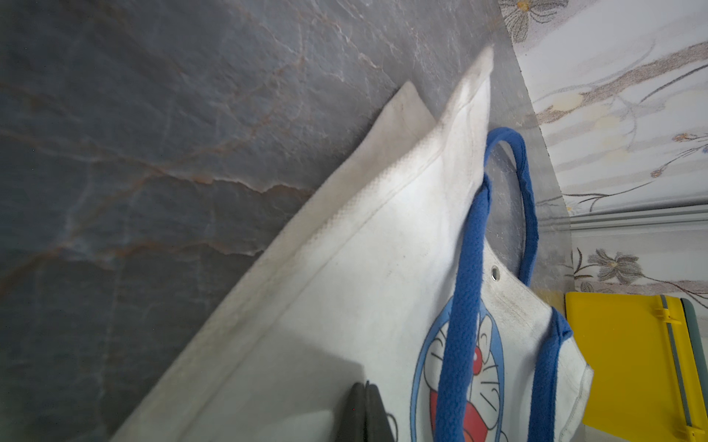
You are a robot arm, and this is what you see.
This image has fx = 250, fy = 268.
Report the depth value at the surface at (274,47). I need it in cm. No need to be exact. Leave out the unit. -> 9
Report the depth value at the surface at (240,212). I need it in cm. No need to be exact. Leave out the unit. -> 8
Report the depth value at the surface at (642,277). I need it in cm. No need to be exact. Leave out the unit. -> 56
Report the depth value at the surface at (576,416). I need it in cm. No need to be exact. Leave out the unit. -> 24
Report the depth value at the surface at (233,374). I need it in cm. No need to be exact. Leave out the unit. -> 7
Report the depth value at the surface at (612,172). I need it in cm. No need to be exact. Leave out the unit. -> 54
